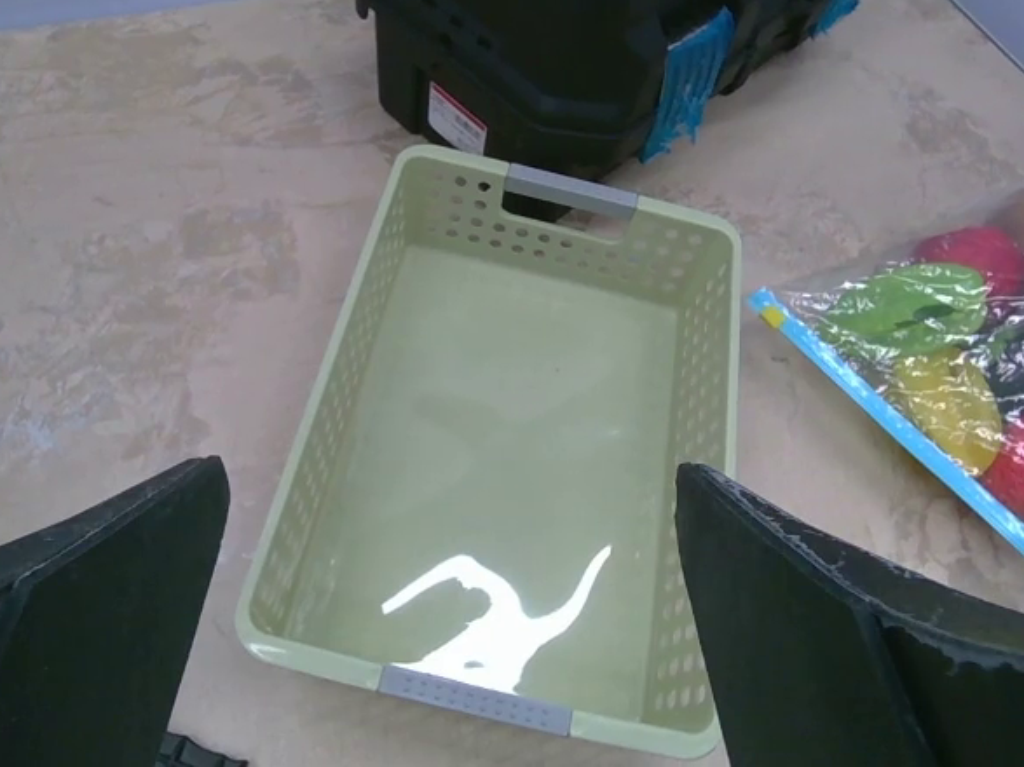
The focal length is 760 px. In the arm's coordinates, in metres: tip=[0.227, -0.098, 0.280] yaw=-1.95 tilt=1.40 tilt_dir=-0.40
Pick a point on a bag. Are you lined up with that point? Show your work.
Bag: pixel (1003, 373)
Where the gripper would land, going straight down: (409, 683)
Offset right in the picture ≈ 0.352 m
Offset up in the picture ≈ 0.173 m
Picture right, in the arm's axes = (cos(yaw), sin(yaw)) = (cos(-1.95), sin(-1.95)) = (-0.370, -0.929)
Picture up, in the arm's axes = (-sin(yaw), cos(yaw)) = (0.929, -0.370)
Move = offset right × picture right + offset up × picture up = 0.352 × (-0.370, -0.929) + 0.173 × (0.929, -0.370) = (0.030, -0.391) m
New position = tip + move = (0.227, -0.098) + (0.030, -0.391) = (0.257, -0.489) m
Distance to move = √(0.030² + (-0.391)²) = 0.392 m
Lined up (within 0.02 m)? 0.392 ≥ 0.02, so no
